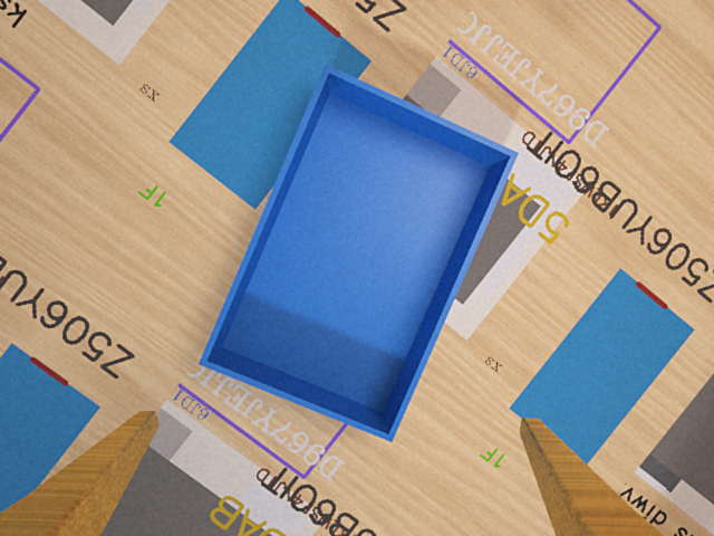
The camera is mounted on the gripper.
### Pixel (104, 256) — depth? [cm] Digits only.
25.7

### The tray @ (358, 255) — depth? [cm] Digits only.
26.1

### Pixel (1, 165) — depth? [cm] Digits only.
25.2

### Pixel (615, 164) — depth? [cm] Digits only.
26.9

